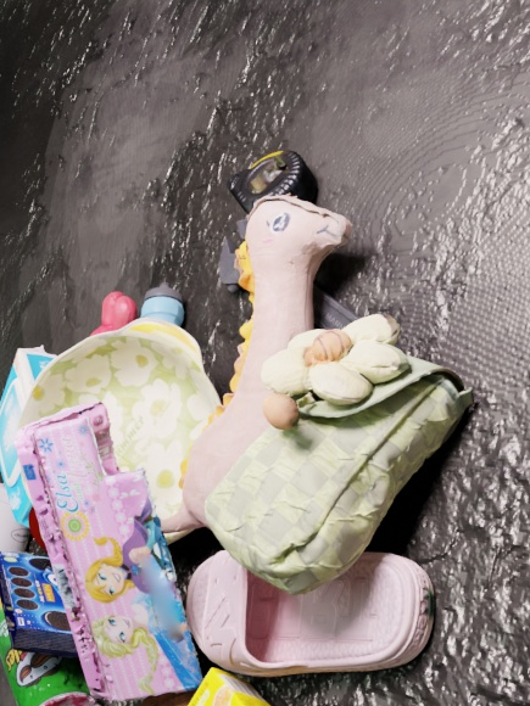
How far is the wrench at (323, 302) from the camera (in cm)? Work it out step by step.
Edge pixels: (237, 222), (357, 321)
True span across the line of sight ≈ 12.3 cm
Apparent span = √((357 - 237)² + (321 - 222)²) = 156 px
Focal length ≈ 1120 px
Distance from the camera = focal length · true span / apparent span = 1120 · 12.3 / 156 = 88.3 cm
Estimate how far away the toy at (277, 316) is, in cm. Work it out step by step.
Edge pixels: (307, 200), (176, 532)
True span across the line of sight ≈ 27.5 cm
Apparent span = √((307 - 176)² + (532 - 200)²) = 357 px
Distance from the camera = focal length · true span / apparent span = 1120 · 27.5 / 357 = 86.3 cm
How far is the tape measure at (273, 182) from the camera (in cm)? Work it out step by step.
Edge pixels: (229, 190), (314, 176)
True span across the line of sight ≈ 7.1 cm
Apparent span = √((314 - 229)² + (190 - 176)²) = 86 px
Distance from the camera = focal length · true span / apparent span = 1120 · 7.1 / 86 = 92.5 cm
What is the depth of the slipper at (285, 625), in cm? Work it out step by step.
Edge pixels: (186, 614), (433, 615)
True span across the line of sight ≈ 17.1 cm
Apparent span = √((433 - 186)² + (615 - 614)²) = 247 px
Distance from the camera = focal length · true span / apparent span = 1120 · 17.1 / 247 = 77.5 cm
